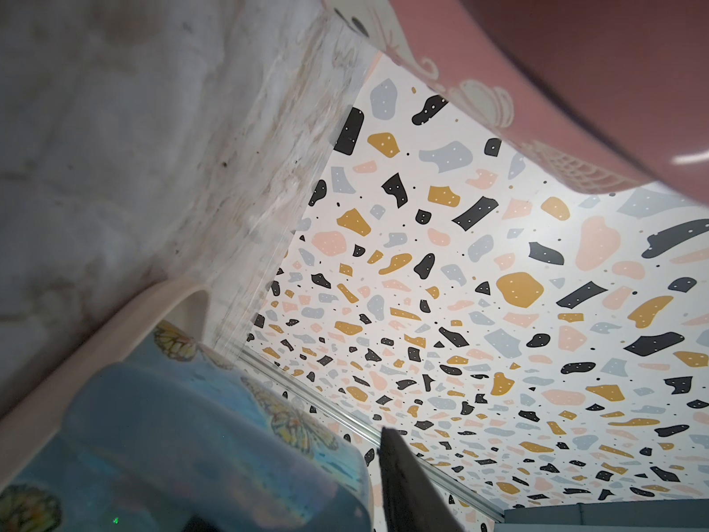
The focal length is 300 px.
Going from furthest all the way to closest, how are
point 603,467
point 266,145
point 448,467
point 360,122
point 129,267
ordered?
point 448,467 > point 603,467 > point 360,122 > point 266,145 > point 129,267

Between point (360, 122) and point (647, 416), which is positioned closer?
point (360, 122)

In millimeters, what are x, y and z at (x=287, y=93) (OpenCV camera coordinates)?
(-32, -75, 141)

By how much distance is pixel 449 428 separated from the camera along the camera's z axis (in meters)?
0.771

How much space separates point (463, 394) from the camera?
2.185 feet

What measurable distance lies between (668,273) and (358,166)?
388mm

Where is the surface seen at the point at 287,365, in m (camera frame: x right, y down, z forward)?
(-0.194, 0.265, 0.826)

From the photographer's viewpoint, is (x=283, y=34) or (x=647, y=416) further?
(x=647, y=416)

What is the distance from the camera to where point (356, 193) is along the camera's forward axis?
0.444 metres

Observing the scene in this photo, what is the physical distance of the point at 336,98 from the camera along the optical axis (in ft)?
0.790

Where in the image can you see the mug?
[182,437]

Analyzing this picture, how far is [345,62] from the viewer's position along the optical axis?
21.0cm

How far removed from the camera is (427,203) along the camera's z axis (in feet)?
1.387

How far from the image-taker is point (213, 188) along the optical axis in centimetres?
11.8

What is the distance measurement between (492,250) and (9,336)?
465 mm

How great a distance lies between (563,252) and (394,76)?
0.293 meters

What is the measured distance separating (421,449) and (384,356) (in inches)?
16.31

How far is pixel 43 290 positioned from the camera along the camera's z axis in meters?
0.063
